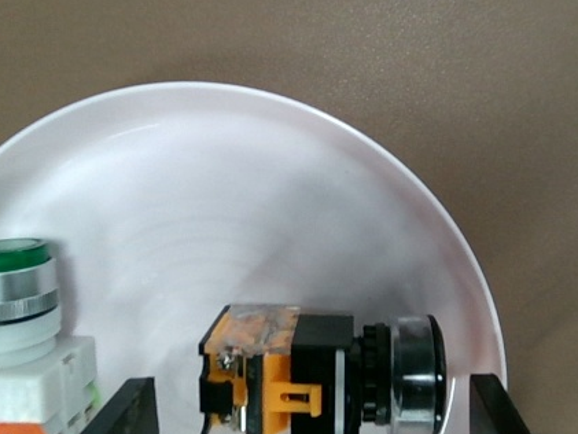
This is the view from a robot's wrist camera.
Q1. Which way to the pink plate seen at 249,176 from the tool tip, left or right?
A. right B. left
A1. B

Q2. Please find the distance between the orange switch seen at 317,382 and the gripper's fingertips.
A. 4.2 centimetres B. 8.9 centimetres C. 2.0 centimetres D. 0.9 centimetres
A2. C

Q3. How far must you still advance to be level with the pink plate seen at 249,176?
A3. 1.3 centimetres.

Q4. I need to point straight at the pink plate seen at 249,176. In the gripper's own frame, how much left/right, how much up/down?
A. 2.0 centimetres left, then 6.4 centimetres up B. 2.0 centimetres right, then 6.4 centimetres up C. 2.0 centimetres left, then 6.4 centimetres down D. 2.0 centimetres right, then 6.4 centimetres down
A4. A

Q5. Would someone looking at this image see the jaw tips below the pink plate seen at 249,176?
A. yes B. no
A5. A

